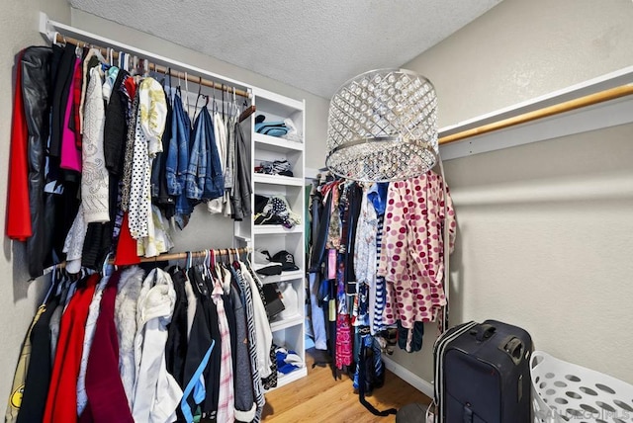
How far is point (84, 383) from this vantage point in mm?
935

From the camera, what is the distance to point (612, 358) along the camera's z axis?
36.0 inches

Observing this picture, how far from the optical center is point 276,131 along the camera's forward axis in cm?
165

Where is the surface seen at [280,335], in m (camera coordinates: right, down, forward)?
(-0.30, 1.05, 1.96)

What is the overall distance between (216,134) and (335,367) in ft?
5.80

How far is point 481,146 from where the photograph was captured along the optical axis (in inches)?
50.2

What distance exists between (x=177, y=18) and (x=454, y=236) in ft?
6.77

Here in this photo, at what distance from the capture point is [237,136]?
1.45 metres

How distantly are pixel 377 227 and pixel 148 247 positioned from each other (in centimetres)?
122

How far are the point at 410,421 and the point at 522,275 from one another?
98 cm

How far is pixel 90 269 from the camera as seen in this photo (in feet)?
3.59

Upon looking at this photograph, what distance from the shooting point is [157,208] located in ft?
3.90

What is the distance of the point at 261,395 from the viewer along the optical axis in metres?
1.23

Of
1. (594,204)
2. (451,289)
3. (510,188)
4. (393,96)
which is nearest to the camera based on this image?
(393,96)

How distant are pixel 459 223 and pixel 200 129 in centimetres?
160

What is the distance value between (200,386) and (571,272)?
1.74 metres

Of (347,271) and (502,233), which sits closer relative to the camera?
(502,233)

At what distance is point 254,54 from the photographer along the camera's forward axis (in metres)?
1.66

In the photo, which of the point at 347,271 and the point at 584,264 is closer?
the point at 584,264

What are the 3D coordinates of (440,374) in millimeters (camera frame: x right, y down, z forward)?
(544, 713, 1019)

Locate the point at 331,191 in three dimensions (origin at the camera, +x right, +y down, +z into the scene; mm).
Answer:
(114, -150, 1726)

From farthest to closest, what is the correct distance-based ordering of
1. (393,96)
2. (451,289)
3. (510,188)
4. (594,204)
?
1. (451,289)
2. (510,188)
3. (594,204)
4. (393,96)
